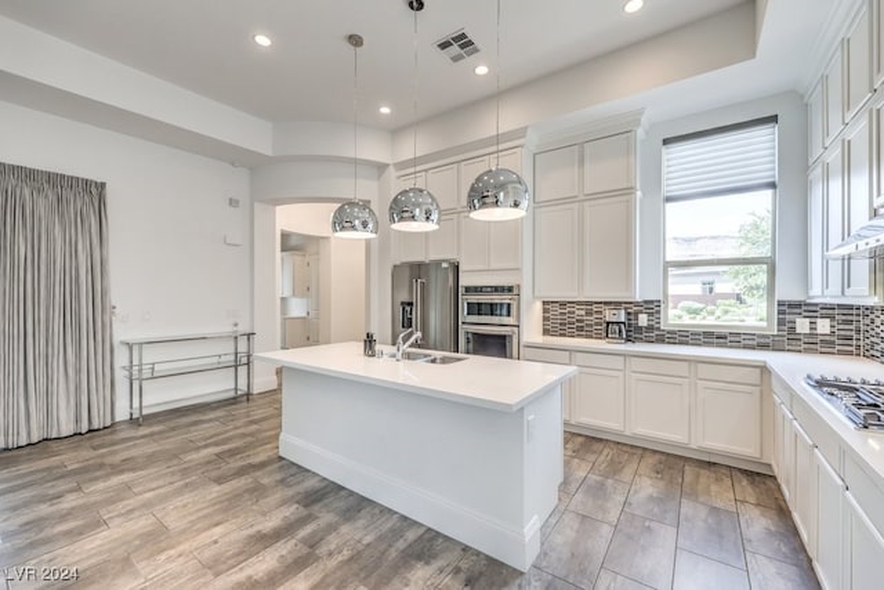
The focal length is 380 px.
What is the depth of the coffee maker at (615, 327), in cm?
378.5
